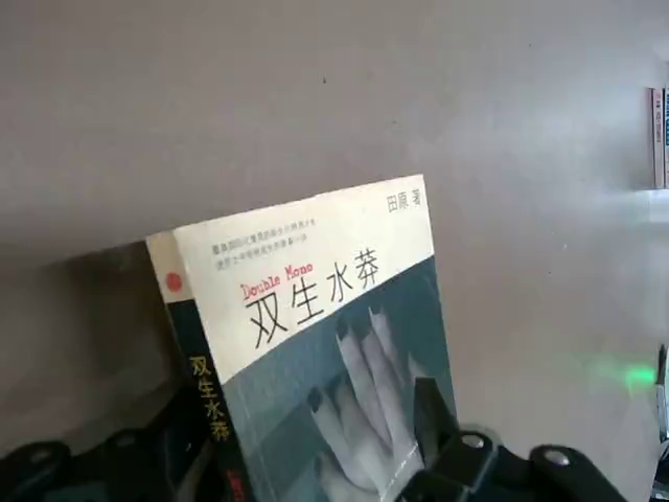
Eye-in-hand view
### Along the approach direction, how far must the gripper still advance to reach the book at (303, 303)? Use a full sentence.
Measured along the approach axis, the fingertips are short of the book at (303, 303) by 0.9 cm.

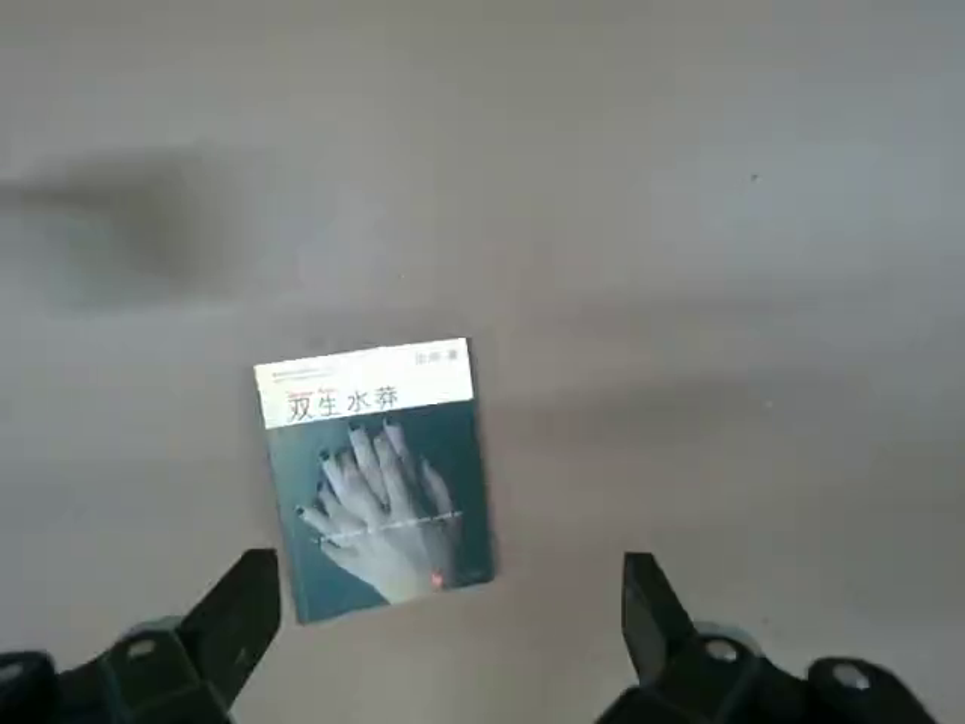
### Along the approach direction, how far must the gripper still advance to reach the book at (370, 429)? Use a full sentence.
Measured along the approach axis, the fingertips are short of the book at (370, 429) by 30.8 cm.

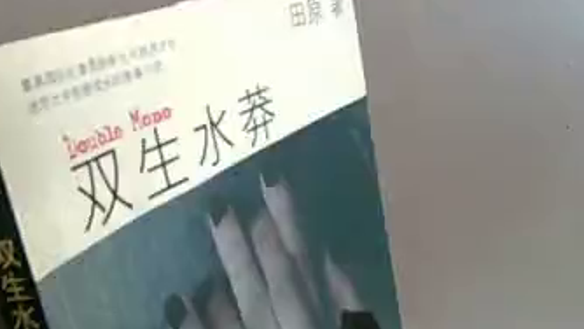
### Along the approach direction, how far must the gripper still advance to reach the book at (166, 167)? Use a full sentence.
Measured along the approach axis, the fingertips are short of the book at (166, 167) by 2.9 cm.

